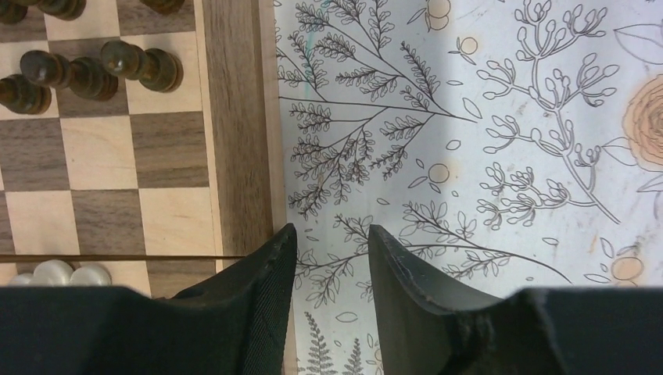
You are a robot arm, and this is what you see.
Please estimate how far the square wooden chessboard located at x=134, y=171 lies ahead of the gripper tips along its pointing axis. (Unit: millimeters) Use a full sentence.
In the pointing direction, the distance still to close between the jaws and the square wooden chessboard located at x=134, y=171 is 12 millimeters.
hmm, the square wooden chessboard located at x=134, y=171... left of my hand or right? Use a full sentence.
The square wooden chessboard located at x=134, y=171 lies to the gripper's left.
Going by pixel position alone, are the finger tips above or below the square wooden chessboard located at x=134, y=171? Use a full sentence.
The finger tips appear below the square wooden chessboard located at x=134, y=171 in the picture.
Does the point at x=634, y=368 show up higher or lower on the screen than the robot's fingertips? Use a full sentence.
The point at x=634, y=368 is lower in the picture.
